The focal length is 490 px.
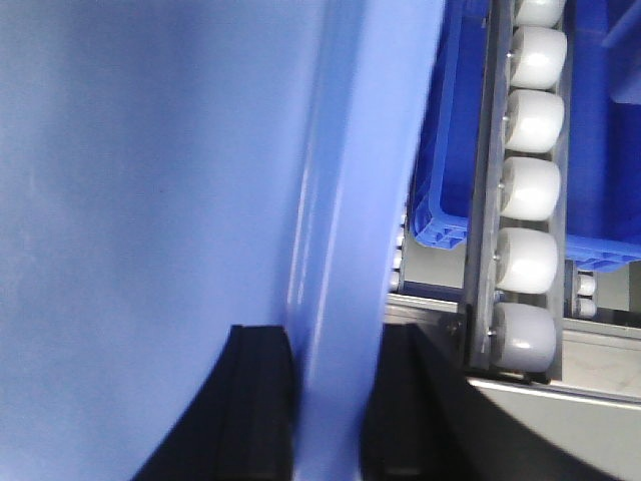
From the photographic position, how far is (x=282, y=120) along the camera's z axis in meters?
0.220

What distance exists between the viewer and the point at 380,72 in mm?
92

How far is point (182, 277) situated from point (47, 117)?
9.7 centimetres

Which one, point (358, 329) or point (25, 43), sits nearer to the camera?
point (358, 329)

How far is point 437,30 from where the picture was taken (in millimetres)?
91

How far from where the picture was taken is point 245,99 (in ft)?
0.756

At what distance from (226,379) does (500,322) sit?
0.176 meters

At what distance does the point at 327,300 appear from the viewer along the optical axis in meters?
0.095

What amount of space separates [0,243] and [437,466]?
8.05 inches

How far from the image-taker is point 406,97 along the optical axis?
0.300 feet

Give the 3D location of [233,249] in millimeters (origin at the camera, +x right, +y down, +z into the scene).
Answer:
(-39, 11, 225)

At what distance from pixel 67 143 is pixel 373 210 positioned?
189mm

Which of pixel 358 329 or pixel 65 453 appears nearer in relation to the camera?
pixel 358 329

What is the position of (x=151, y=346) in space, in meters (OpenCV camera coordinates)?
(-0.075, 0.055, 0.222)

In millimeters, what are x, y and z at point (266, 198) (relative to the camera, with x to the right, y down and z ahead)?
(-24, -11, 220)

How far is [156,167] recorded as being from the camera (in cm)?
23.0

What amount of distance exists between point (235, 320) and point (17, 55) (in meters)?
0.159

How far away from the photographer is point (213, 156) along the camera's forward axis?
9.01 inches

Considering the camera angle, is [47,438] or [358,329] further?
[47,438]

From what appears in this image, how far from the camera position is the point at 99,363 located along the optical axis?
8.66 inches

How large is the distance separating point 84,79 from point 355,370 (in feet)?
0.673
